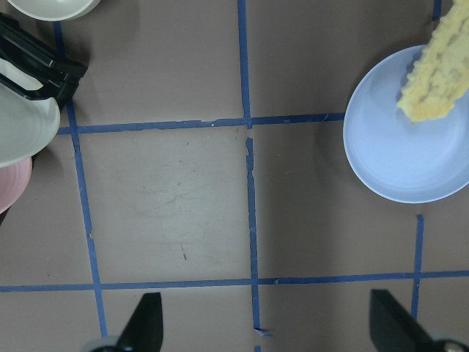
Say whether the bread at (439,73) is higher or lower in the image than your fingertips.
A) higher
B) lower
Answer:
A
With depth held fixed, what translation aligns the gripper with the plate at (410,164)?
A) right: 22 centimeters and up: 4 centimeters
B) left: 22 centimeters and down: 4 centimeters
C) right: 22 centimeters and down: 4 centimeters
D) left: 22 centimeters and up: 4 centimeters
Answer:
A
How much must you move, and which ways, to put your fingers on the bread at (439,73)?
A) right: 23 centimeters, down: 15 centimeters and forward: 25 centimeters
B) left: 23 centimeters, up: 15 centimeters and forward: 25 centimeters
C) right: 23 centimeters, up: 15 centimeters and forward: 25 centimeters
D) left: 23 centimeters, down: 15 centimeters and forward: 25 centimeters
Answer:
C
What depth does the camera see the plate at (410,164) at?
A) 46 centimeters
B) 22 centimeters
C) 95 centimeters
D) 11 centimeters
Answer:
A
